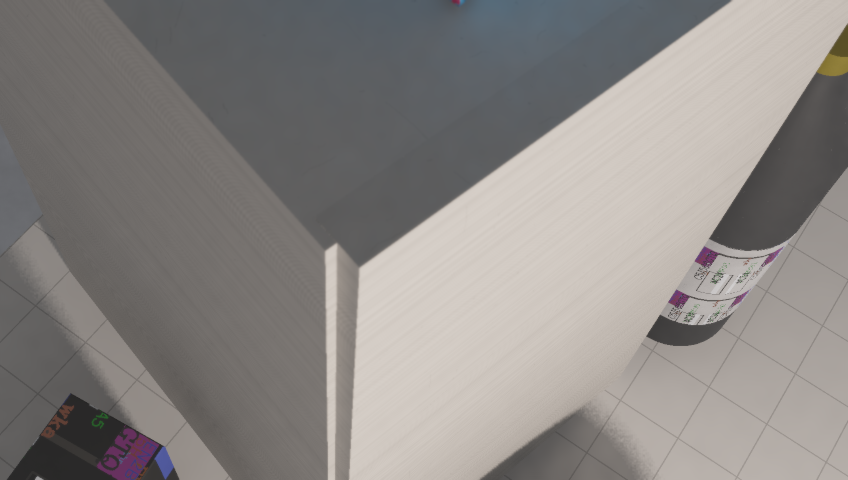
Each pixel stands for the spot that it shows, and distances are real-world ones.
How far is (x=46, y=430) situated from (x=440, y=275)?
35.8 centimetres

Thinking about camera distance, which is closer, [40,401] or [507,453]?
[507,453]

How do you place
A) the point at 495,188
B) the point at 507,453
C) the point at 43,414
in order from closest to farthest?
the point at 495,188 → the point at 507,453 → the point at 43,414

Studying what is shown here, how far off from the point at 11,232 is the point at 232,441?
4.161 feet

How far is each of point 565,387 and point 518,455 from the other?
10.1 centimetres

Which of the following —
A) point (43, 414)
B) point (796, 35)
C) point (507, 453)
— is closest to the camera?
point (796, 35)

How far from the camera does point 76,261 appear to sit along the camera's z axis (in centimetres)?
73.9

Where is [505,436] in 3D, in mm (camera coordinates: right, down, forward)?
(47, 112, 639)

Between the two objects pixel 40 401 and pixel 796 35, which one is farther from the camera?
pixel 40 401

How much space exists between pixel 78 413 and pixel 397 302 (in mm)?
351

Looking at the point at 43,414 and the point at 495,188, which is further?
the point at 43,414

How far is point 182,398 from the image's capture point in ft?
2.321

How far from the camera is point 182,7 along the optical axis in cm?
30.6

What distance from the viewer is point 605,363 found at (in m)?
0.701

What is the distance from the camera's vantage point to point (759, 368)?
0.817 meters

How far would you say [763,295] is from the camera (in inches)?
33.26

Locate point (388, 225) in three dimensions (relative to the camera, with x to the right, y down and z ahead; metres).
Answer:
(-0.009, -0.004, 0.279)

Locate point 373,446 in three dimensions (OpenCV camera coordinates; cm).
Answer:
(-1.9, 7.9, 42.7)

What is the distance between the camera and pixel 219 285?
0.404 meters

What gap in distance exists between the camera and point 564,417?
75.9cm

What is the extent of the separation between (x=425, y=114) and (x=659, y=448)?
0.545 meters

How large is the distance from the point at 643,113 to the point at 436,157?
8.6cm

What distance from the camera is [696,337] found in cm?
80.8
